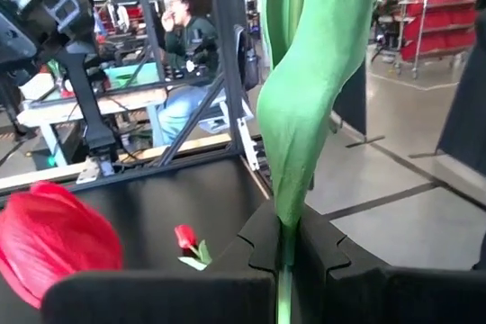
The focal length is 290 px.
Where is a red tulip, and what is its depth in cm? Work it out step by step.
Position in the image: (184, 232)
Edges: (182, 225), (189, 248)
Size in the image = sqrt((189 - 182)^2 + (248 - 225)^2) = 24 px
Real size: about 4.5 cm
Distance from the camera = focal length * real size / size in the image = 290 * 4.5 / 24 = 54.4 cm
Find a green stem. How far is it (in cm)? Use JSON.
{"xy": [288, 232], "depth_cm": 8.7}
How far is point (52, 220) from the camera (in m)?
0.097
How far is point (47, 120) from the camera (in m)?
1.628
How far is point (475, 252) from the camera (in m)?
1.555
